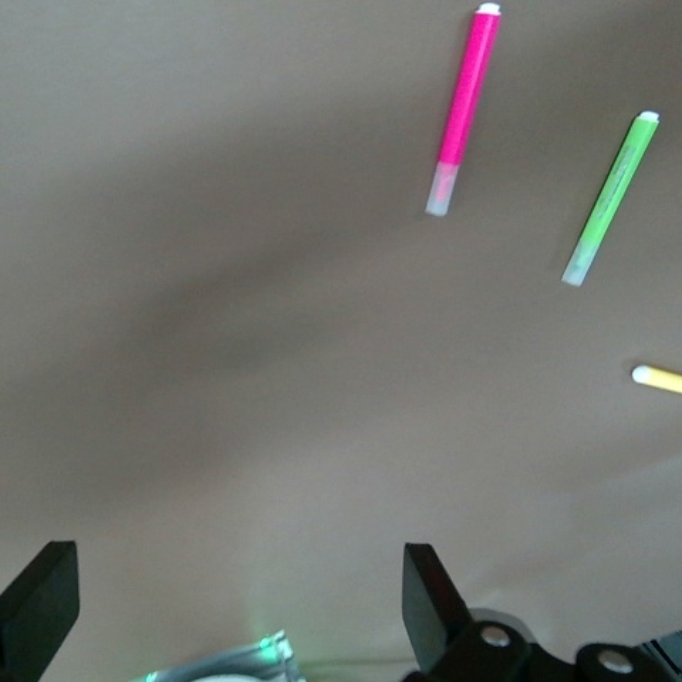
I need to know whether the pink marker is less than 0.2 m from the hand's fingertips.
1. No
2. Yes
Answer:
1
